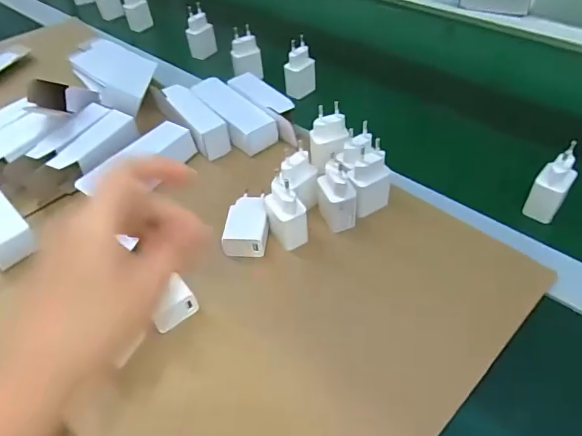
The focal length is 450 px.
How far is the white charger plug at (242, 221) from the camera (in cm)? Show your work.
Edge pixels: (246, 193), (245, 257)
Real span: about 6.4 cm
Span in the image = sqrt((246 - 245)^2 + (257 - 193)^2) = 64 px
Distance from the camera = focal length * real span / span in the image = 450 * 6.4 / 64 = 45.0 cm
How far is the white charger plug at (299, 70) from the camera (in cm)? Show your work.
Edge pixels: (300, 34), (303, 98)
Real span: about 8.9 cm
Span in the image = sqrt((303 - 300)^2 + (98 - 34)^2) = 64 px
Distance from the camera = focal length * real span / span in the image = 450 * 8.9 / 64 = 62.6 cm
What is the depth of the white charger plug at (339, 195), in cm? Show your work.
Edge pixels: (333, 158), (336, 232)
Real span: about 7.2 cm
Span in the image = sqrt((336 - 333)^2 + (232 - 158)^2) = 74 px
Distance from the camera = focal length * real span / span in the image = 450 * 7.2 / 74 = 43.8 cm
